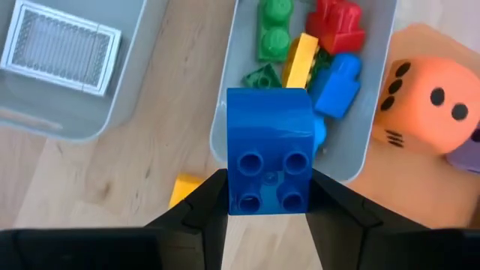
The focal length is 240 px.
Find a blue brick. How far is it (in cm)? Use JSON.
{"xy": [271, 123], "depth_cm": 8.9}
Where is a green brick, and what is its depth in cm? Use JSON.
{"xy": [268, 17], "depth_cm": 23.7}
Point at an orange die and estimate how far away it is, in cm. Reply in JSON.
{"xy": [427, 116], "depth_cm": 21.8}
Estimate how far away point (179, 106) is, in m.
0.26
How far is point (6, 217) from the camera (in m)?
0.24
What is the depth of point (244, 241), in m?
0.28
